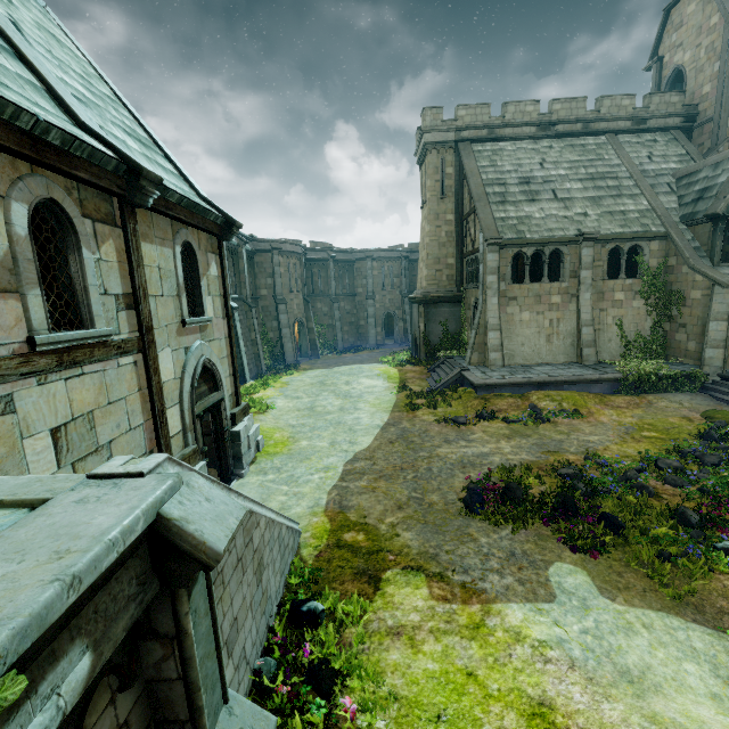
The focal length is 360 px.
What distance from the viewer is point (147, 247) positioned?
743 centimetres

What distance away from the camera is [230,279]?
24.2 m

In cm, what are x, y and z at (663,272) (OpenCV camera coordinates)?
(1600, -491, 1950)

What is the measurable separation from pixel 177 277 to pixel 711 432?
54.5ft

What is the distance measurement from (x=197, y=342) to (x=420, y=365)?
1704 cm

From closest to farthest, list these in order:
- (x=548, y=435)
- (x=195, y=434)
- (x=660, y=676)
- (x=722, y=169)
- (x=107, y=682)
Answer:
(x=107, y=682), (x=660, y=676), (x=195, y=434), (x=548, y=435), (x=722, y=169)

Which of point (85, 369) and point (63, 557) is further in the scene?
point (85, 369)

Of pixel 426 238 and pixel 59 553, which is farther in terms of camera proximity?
pixel 426 238

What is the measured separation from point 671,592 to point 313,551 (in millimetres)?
6484

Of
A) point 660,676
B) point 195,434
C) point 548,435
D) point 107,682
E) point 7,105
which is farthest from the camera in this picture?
point 548,435

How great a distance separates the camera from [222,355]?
35.7 ft

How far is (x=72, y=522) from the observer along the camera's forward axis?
7.97 ft

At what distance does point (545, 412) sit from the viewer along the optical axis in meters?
15.2

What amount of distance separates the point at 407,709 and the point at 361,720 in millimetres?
611

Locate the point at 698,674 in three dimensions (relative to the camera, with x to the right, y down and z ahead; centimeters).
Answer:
(466, 433, 509)

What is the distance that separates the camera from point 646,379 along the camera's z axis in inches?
646

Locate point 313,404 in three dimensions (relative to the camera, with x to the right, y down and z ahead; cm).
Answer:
(-254, 203, 1830)

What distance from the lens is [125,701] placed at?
283 centimetres

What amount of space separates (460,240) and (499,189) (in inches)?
154

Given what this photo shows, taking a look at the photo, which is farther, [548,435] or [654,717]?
[548,435]

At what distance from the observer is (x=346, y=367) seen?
26359 mm

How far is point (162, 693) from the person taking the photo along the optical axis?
10.1 ft

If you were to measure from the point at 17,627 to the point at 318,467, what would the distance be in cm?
1007
